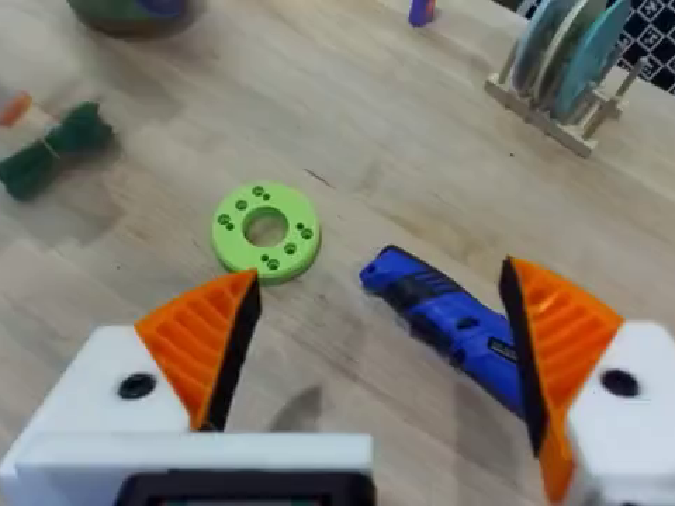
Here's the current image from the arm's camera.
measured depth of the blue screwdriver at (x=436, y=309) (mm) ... 364
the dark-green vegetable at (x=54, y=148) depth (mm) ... 447
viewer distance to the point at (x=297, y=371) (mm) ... 404
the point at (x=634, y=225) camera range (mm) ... 477
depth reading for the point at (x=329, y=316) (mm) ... 423
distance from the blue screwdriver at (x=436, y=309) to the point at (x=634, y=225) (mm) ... 251
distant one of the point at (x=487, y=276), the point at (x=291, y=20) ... point at (x=291, y=20)
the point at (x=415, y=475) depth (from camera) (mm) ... 378
